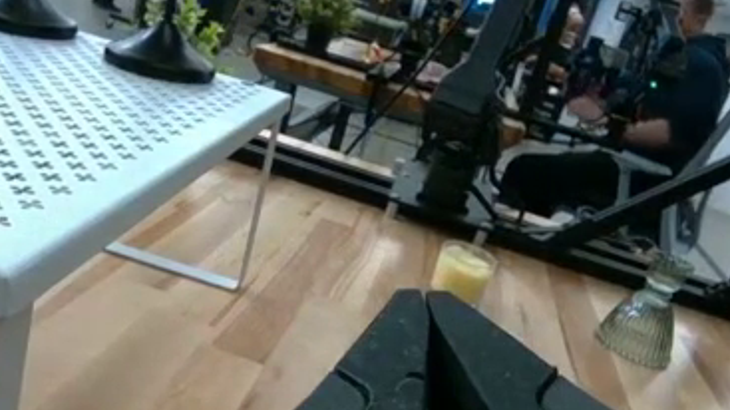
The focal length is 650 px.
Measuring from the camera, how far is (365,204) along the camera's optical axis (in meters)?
0.769

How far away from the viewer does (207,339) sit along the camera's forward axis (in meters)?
0.424

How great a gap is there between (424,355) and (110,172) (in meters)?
0.196

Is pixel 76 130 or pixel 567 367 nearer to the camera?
pixel 76 130

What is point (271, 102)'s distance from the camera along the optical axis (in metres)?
0.418

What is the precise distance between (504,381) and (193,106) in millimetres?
317

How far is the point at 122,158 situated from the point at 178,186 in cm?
2.7

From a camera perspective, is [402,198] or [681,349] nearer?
[681,349]

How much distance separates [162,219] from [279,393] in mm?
251

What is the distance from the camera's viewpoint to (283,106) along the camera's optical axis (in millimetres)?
448

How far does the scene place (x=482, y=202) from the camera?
810 mm

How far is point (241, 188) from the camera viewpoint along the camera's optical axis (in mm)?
699

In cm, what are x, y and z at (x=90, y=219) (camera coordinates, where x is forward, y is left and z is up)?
(20.6, 8.8, -0.5)

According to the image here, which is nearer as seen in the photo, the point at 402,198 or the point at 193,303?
the point at 193,303

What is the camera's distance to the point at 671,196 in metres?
0.737

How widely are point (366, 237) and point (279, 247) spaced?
10.9 cm

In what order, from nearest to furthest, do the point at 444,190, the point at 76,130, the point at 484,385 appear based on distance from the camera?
the point at 484,385
the point at 76,130
the point at 444,190

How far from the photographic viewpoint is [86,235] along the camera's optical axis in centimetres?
20.1

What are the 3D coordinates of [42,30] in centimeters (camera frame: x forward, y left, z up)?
(41.3, 20.6, 11.1)

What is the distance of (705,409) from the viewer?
1.753 feet

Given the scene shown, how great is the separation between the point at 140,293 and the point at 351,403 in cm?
42.2

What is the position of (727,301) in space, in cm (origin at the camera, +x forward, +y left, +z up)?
(76.4, -43.3, -11.6)

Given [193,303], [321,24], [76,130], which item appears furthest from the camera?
[321,24]
